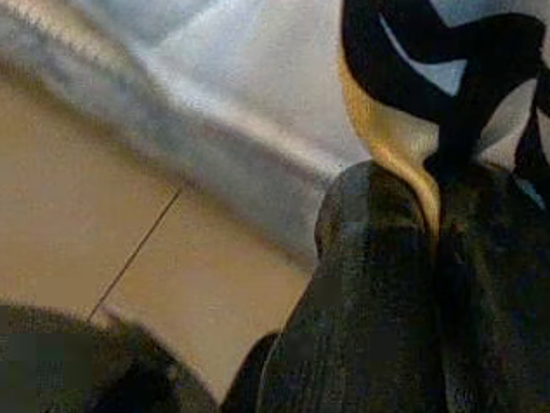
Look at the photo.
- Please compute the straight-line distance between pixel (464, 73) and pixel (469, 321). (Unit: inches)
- 1.2 in.
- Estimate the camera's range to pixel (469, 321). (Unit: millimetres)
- 69 mm.
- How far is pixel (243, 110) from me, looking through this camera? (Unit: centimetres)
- 17.4 cm.
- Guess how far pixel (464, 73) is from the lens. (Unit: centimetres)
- 8.0 cm.
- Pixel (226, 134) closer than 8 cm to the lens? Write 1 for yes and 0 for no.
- 0
